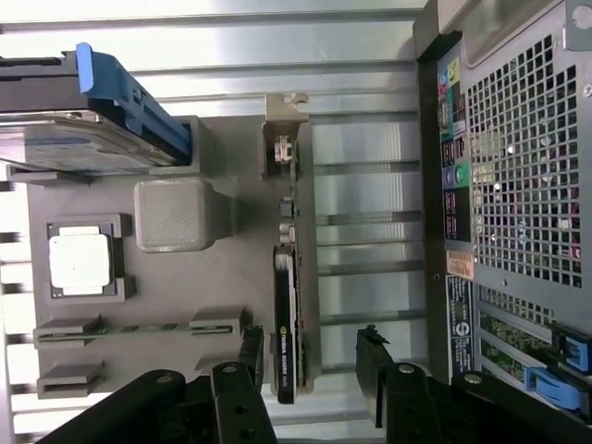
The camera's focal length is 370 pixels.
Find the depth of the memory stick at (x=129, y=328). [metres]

The memory stick at (x=129, y=328) is at a depth of 0.265 m.

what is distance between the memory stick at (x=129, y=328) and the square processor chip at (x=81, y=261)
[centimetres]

As the crow flies, the memory stick at (x=129, y=328) to the square processor chip at (x=81, y=261) is 6.0 cm.

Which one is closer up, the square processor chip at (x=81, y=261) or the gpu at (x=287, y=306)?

Comparing the square processor chip at (x=81, y=261) with the gpu at (x=287, y=306), the nearer to the camera is the gpu.

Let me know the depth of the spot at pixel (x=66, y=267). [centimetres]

The range from the camera to the spot at pixel (x=66, y=267) is 26.1 cm.

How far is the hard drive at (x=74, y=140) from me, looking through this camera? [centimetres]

The hard drive at (x=74, y=140) lies at roughly 16.1 cm from the camera.

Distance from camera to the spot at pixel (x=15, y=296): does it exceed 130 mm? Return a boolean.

true

